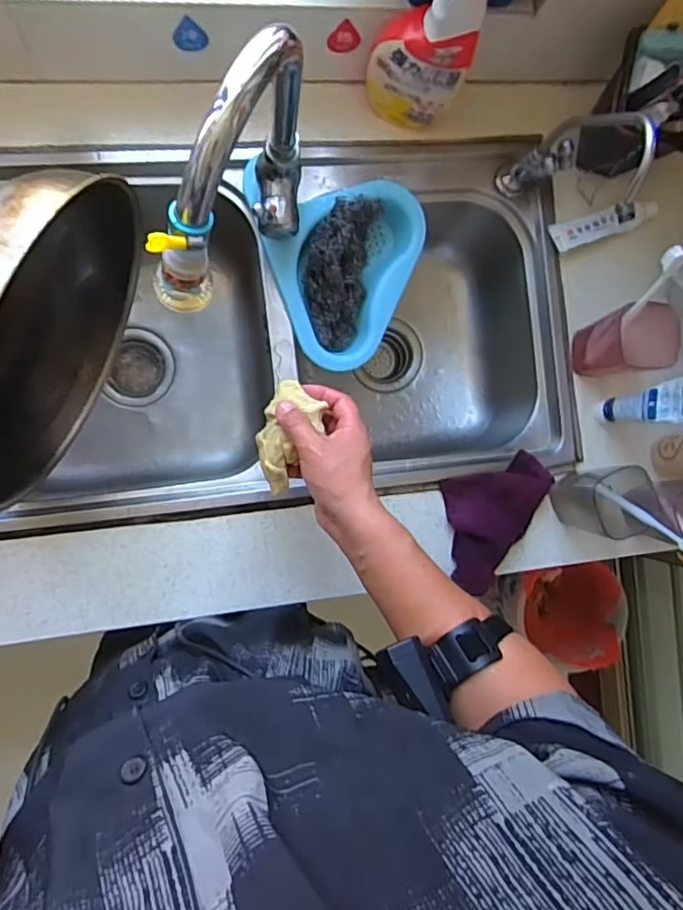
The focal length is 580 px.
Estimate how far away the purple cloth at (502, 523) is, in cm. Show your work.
Opposite edges: (529, 453), (452, 580)
Real size ≈ 17.7 cm
Size in the image = √((529 − 452)² + (580 − 453)²) = 149 px
Depth = focal length × real size ÷ size in the image = 580 × 17.7 ÷ 149 = 68.9 cm
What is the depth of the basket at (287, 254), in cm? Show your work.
Opposite edges: (343, 188), (341, 373)
Real size ≈ 22.2 cm
Size in the image = √((343 − 341)² + (373 − 188)²) = 185 px
Depth = focal length × real size ÷ size in the image = 580 × 22.2 ÷ 185 = 69.6 cm
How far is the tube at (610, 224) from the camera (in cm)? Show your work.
Opposite edges: (552, 241), (657, 207)
Real size ≈ 14.0 cm
Size in the image = √((657 − 552)² + (241 − 207)²) = 110 px
Depth = focal length × real size ÷ size in the image = 580 × 14.0 ÷ 110 = 73.8 cm
